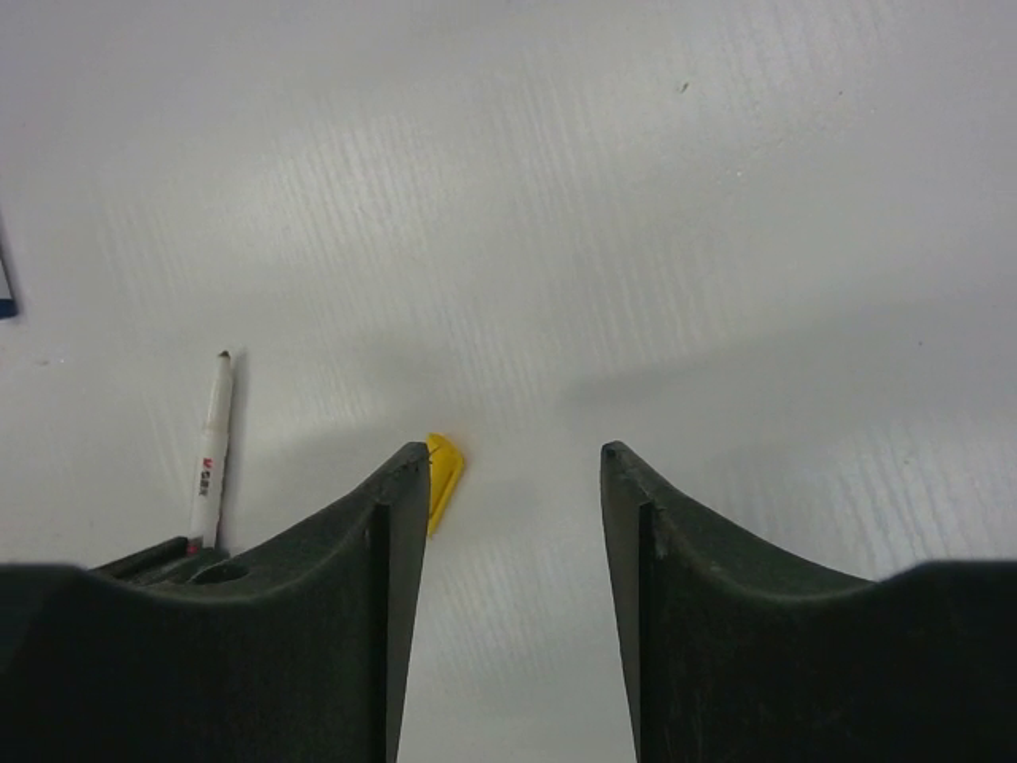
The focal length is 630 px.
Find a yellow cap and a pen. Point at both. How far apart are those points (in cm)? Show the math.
Yellow cap: pixel (447, 457), depth: about 20.4 cm
Pen: pixel (213, 445), depth: about 23.7 cm
Offset in the image plane: about 9.3 cm
Depth offset = 23.7 - 20.4 = 3.3 cm
Straight-line distance = sqrt(offset in the image plane^2 + depth offset^2) = sqrt(9.3^2 + 3.3^2) = 9.9 cm
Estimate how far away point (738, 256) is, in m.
0.177
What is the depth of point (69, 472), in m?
0.262
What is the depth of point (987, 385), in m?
0.164
